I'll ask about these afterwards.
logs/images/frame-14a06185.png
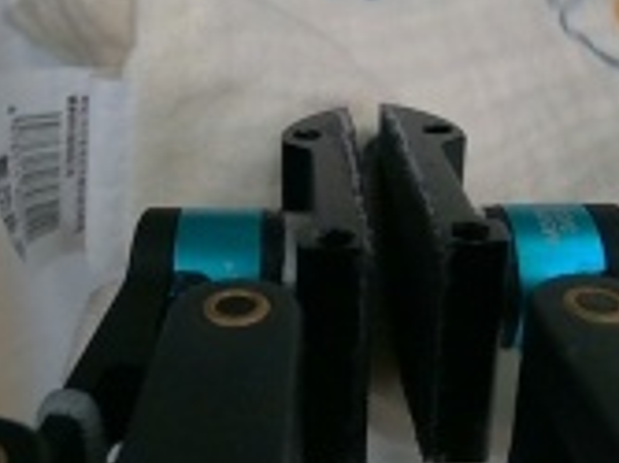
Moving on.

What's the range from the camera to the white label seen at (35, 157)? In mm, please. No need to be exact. 131 millimeters
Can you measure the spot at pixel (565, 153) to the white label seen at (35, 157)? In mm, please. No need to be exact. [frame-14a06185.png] 90 millimeters
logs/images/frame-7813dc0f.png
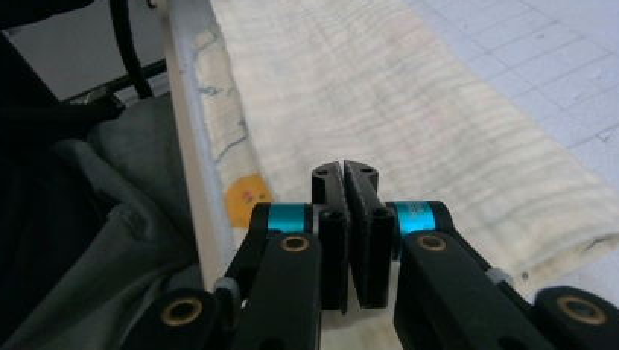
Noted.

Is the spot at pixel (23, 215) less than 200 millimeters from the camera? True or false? False
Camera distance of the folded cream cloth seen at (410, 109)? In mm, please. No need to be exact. 196 millimeters
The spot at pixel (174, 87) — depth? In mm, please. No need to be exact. 267 millimeters
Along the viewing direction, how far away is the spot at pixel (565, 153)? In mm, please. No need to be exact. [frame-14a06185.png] 141 millimeters
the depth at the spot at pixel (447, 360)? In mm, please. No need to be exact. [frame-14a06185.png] 83 millimeters
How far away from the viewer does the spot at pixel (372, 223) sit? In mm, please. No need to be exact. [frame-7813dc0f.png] 78 millimeters
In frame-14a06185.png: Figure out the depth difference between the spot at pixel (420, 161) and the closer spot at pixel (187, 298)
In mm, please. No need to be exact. 22 millimeters
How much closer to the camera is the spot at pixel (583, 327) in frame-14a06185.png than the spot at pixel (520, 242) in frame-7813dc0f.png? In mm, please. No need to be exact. 71 millimeters
